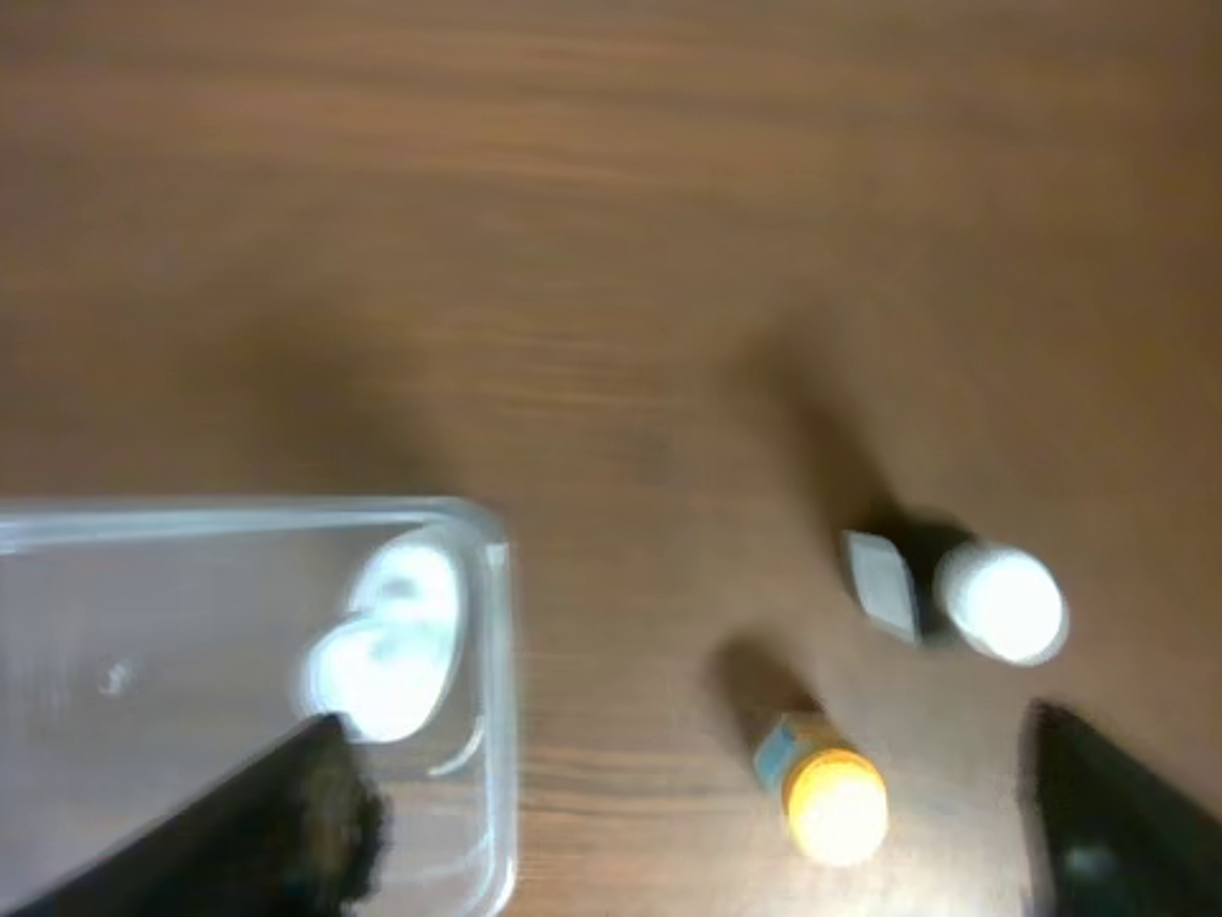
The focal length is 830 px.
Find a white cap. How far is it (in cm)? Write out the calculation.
Location: (999, 594)
Edge pixels: (961, 632), (1048, 574)
Size in the image = sqrt((1048 - 961)^2 + (632 - 574)^2) = 105 px
Real size ≈ 3.2 cm
Distance from the camera = focal length * real size / size in the image = 830 * 3.2 / 105 = 25.3 cm
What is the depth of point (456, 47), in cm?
35.1
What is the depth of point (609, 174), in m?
0.36
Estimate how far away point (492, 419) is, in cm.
34.8
